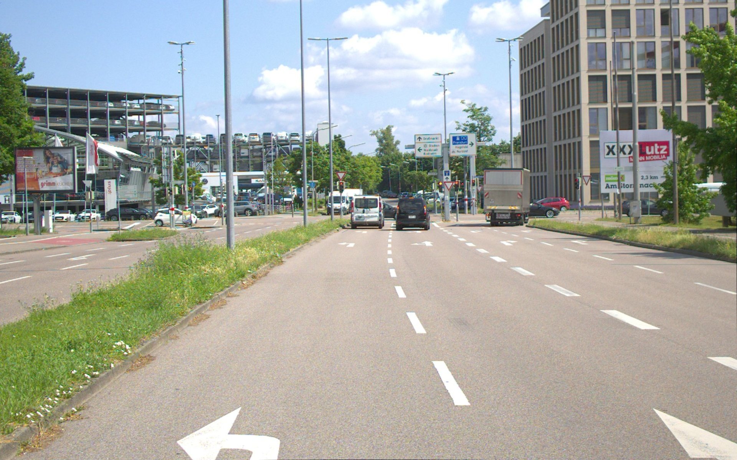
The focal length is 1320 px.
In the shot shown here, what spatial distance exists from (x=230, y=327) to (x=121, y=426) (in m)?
7.63

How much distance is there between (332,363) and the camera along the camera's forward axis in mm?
13056

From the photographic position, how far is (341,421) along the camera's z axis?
31.8 ft

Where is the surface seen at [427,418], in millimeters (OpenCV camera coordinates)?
(452, 1404, 9637)

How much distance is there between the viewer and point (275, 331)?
16486 millimetres

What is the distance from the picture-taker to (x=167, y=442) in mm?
8624

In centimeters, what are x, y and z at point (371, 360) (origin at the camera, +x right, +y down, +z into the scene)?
(5, 137, 1344)

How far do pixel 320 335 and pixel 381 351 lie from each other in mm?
1797

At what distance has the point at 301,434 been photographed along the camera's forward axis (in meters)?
9.01

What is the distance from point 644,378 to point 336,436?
4227 mm

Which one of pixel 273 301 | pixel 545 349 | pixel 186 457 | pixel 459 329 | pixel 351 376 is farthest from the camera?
pixel 273 301

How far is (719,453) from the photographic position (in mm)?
8412

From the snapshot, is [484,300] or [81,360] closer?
[81,360]

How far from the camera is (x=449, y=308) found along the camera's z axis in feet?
66.6

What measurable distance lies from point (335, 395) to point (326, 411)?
89 cm

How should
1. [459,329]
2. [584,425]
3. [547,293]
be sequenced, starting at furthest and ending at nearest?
[547,293] → [459,329] → [584,425]

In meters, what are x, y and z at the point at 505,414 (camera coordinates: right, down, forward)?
(1.05, 1.42, 9.92)

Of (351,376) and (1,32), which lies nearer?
(351,376)

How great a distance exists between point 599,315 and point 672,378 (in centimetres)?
707

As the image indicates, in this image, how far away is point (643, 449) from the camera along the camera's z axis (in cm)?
847

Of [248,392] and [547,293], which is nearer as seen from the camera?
[248,392]

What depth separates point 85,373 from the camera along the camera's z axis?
411 inches

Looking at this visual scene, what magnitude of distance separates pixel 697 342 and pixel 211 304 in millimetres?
7122
